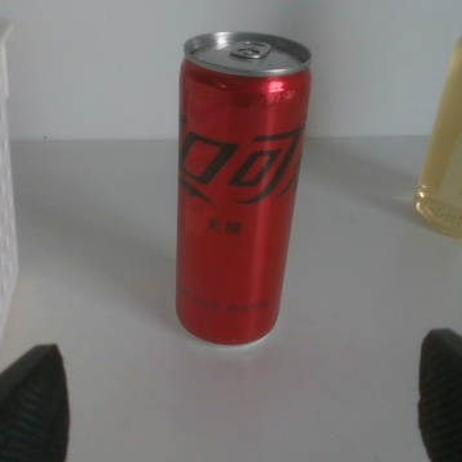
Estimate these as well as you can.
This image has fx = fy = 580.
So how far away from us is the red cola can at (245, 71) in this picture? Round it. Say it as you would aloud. Twenty-two centimetres.
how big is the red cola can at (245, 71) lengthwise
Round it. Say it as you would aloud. Fifteen centimetres.
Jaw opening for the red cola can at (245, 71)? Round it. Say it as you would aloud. Five centimetres.
